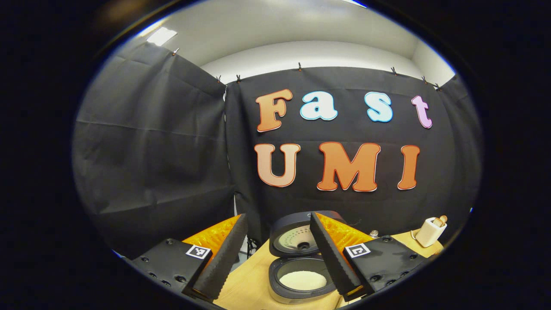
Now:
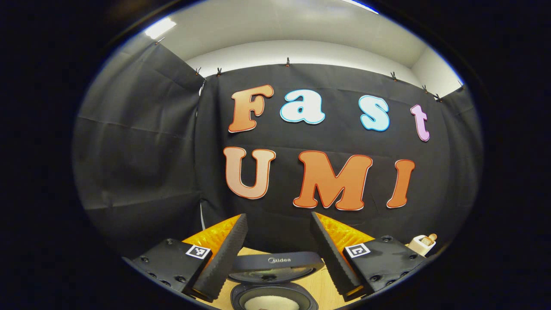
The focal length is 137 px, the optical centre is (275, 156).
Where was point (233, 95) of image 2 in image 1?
[257, 100]
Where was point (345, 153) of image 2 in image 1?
[357, 142]
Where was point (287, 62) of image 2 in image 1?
[299, 66]
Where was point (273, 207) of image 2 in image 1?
[300, 192]
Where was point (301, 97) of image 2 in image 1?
[316, 98]
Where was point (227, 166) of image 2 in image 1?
[258, 160]
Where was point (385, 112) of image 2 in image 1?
[388, 105]
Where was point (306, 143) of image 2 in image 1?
[324, 136]
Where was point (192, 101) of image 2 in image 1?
[219, 106]
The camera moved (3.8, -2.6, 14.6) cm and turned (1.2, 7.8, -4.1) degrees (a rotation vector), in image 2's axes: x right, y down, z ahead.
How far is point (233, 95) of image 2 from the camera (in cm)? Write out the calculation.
In image 1: (257, 100)
Lens distortion: too large to triangulate
Depth by eye ≈ 78.3 cm
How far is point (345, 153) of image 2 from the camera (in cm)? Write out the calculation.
In image 1: (357, 142)
Lens distortion: too large to triangulate
Depth by eye ≈ 59.4 cm
